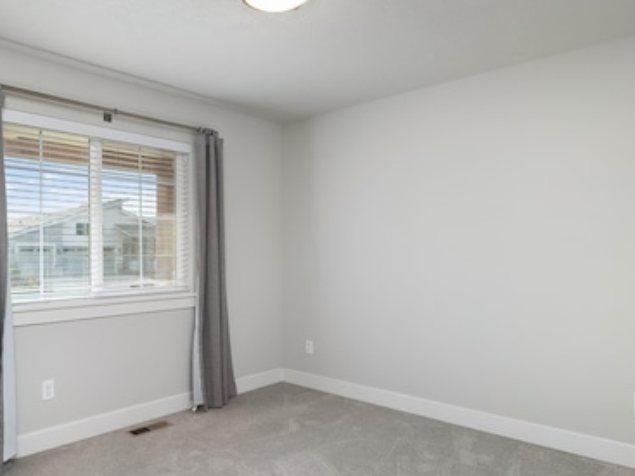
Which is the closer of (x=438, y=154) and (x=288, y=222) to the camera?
(x=438, y=154)

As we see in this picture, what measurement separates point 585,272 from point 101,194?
10.2 feet

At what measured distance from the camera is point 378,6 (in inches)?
103

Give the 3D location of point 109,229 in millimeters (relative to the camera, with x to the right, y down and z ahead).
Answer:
(-1473, -62, 3374)

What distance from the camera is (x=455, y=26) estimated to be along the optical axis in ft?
9.60

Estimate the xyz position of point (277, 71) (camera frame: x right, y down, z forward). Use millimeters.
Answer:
(-291, -1120, 3440)

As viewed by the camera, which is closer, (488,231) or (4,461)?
(4,461)

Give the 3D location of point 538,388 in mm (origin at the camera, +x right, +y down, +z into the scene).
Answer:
(1378, 967, 3448)

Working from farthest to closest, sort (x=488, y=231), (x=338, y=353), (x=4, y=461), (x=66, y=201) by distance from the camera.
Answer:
(x=338, y=353) → (x=488, y=231) → (x=66, y=201) → (x=4, y=461)

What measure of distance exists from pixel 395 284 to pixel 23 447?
2854 mm

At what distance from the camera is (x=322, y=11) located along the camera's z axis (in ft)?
8.62

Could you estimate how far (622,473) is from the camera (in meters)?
3.02

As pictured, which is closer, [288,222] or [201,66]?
[201,66]

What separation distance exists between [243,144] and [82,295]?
1.96 metres

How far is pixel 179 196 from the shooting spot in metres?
3.88

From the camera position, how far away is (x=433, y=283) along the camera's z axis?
3.91 metres

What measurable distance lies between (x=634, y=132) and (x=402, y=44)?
1.39 m

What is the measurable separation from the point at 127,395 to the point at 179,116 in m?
2.14

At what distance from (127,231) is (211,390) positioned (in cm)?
141

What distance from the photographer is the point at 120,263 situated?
11.3ft

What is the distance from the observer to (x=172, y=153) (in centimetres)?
383

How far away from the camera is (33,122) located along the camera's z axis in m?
2.91

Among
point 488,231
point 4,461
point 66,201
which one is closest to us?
point 4,461
